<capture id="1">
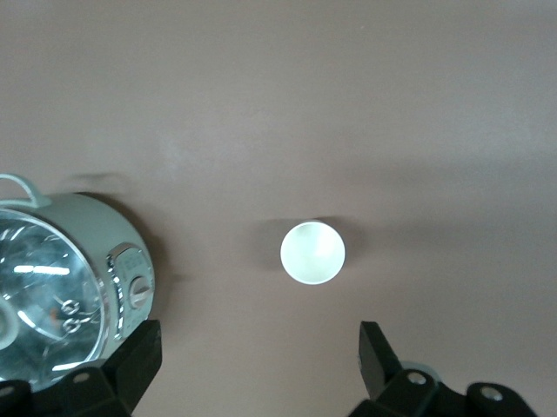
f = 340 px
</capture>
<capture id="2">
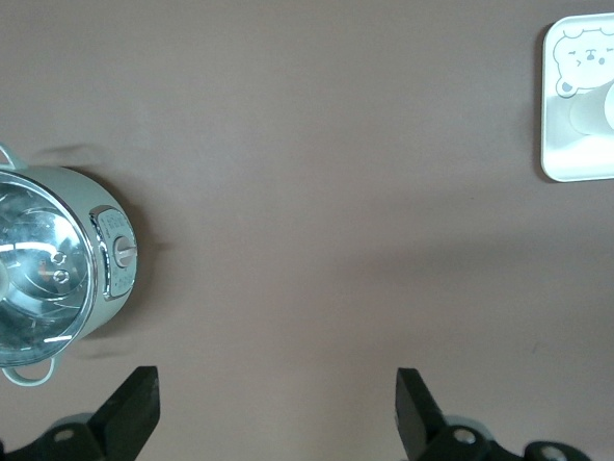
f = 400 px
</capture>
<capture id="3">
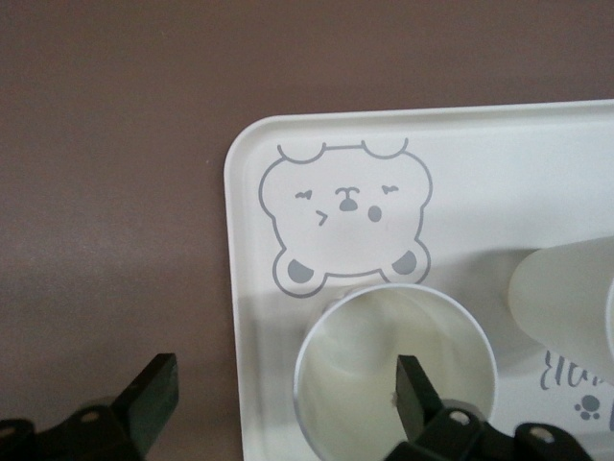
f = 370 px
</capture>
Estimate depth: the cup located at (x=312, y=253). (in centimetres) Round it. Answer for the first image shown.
42 cm
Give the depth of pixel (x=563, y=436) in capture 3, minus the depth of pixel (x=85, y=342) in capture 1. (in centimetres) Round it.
-36 cm
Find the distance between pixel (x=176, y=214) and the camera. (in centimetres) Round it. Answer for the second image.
60 cm
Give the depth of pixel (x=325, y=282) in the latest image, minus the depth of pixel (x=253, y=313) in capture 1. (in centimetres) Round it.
-29 cm
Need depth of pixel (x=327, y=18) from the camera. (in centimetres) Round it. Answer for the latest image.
23 cm
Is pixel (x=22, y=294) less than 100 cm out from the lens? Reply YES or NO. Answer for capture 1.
YES
